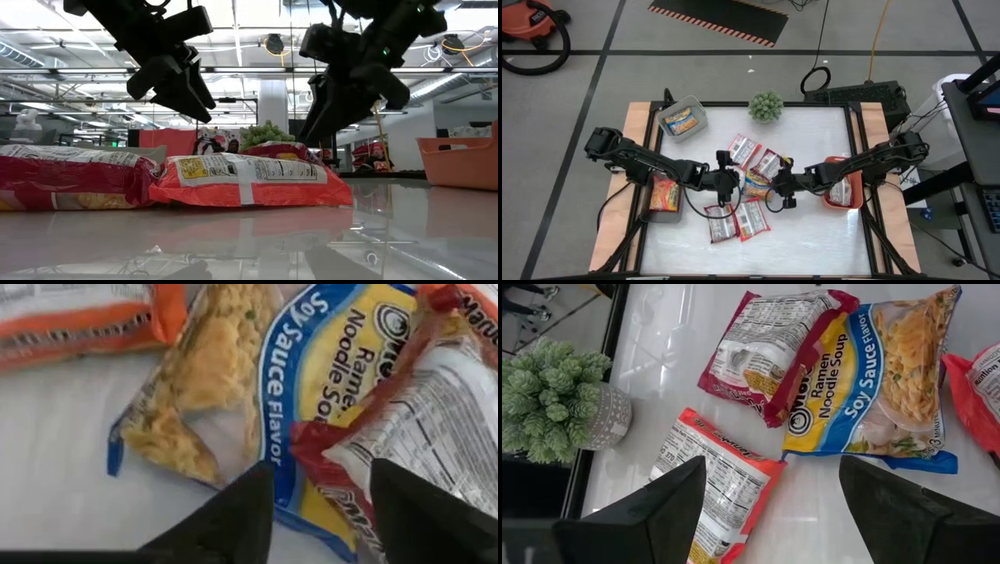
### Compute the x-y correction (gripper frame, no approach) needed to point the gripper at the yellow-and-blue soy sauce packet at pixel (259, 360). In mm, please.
Left: 20 mm / up: 22 mm.

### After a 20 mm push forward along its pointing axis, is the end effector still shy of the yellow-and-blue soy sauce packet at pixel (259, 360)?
Yep.

